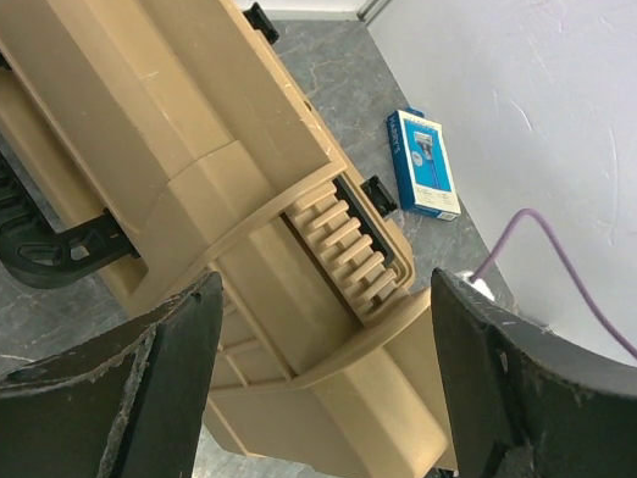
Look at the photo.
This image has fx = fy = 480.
The surface at (x=131, y=234) sits 22.5cm from the camera.
The distance between the lens and the surface at (x=308, y=435) is 20.0cm.
The distance from the camera to the surface at (x=201, y=410) is 12.7cm.
From the lens, the surface at (x=400, y=184) is about 81.9cm away.
Looking through the camera, the surface at (x=432, y=170) is about 84.5cm away.
Between the surface at (x=136, y=105) and the surface at (x=345, y=123), the more distant from the lens is the surface at (x=345, y=123).
